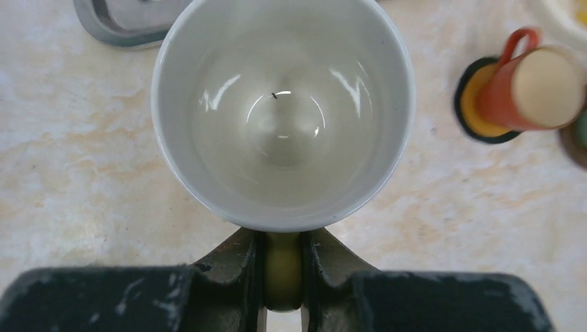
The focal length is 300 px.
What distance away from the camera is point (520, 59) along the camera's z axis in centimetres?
22.8

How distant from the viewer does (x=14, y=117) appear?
0.751 feet

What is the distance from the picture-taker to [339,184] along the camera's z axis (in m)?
0.100

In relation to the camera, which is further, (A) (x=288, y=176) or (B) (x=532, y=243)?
(B) (x=532, y=243)

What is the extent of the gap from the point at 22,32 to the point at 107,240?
0.578ft

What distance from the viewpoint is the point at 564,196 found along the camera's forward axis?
0.293m

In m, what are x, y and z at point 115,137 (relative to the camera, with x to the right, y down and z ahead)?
(-0.143, -0.024, 0.238)

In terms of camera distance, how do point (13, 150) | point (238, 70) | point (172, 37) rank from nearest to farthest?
point (172, 37)
point (238, 70)
point (13, 150)

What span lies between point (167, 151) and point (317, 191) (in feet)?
0.166

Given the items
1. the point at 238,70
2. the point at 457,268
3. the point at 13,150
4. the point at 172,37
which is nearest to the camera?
the point at 172,37

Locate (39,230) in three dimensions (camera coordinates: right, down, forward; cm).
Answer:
(-19.7, 4.9, 22.9)

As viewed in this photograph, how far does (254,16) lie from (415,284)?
9.6cm

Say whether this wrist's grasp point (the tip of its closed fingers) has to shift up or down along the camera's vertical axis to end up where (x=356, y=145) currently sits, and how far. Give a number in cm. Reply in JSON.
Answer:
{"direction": "up", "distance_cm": 2.8}

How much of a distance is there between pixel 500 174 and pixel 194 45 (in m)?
0.301

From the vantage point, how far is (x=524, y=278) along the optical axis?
0.283 m

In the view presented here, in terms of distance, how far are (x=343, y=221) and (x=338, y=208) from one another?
180mm

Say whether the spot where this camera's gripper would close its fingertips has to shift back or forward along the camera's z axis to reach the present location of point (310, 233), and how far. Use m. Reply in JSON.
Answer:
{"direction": "back", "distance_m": 0.045}

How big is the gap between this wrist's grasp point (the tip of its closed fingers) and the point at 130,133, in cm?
16.4

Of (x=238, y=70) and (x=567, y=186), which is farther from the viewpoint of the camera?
(x=567, y=186)

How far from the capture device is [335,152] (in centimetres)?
11.7

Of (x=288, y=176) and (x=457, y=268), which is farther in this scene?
(x=457, y=268)

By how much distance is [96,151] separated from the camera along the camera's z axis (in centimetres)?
23.6

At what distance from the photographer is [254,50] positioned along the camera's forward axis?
11.1 cm

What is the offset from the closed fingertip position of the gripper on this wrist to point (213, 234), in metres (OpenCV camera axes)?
(-0.062, 0.034, 0.097)

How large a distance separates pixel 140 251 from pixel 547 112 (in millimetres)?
335

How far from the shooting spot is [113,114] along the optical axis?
0.239 metres

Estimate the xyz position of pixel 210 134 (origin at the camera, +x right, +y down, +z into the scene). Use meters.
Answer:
(-0.031, -0.012, 0.112)
